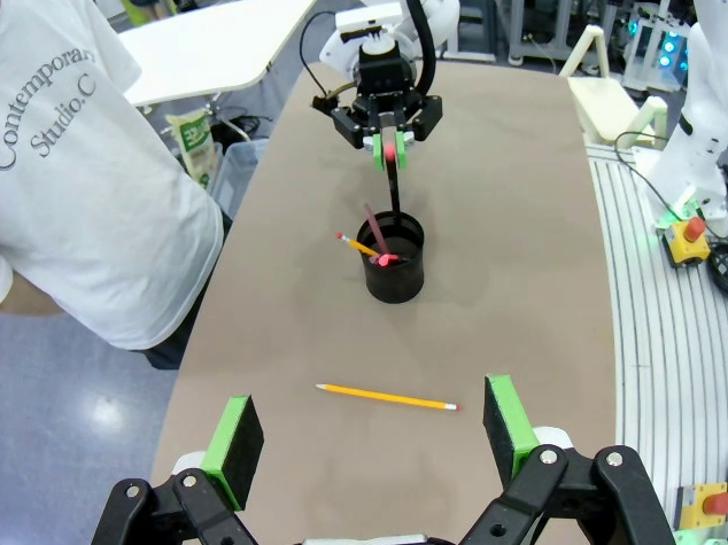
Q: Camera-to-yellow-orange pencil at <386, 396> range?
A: 50.1 centimeters
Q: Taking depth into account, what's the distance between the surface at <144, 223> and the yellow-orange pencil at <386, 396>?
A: 46.5 centimeters
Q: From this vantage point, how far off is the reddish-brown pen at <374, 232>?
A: 49.1 centimeters
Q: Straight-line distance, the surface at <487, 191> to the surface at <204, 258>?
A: 53.2 centimeters
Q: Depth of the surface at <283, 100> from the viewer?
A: 238.8 centimeters
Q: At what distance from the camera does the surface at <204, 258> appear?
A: 76.8 centimeters
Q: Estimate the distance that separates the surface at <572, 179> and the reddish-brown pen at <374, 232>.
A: 39.3 centimeters
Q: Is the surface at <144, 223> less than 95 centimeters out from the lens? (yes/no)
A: Yes
